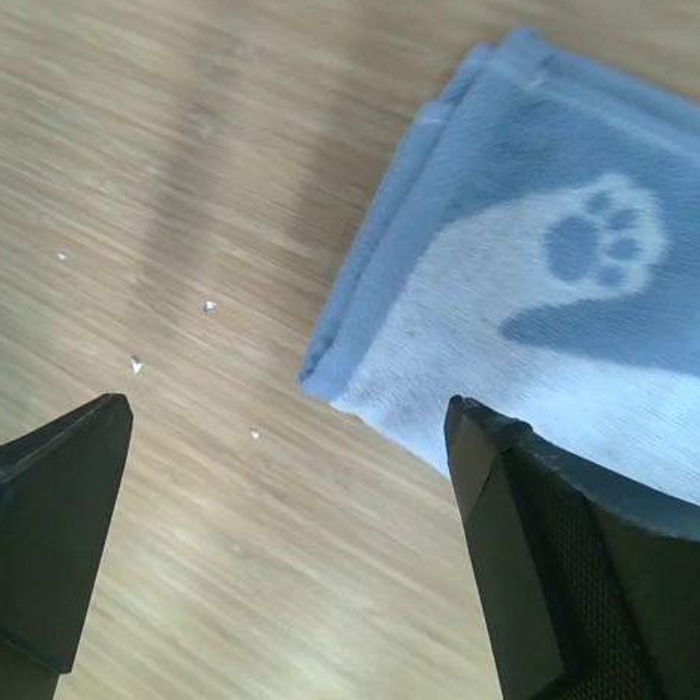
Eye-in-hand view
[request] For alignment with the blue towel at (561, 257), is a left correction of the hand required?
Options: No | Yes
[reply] No
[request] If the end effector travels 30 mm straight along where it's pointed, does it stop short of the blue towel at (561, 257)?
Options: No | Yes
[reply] Yes
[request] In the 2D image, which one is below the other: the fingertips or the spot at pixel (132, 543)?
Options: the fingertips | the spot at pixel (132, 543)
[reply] the spot at pixel (132, 543)
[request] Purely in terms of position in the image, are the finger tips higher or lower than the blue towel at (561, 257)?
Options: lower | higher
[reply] lower
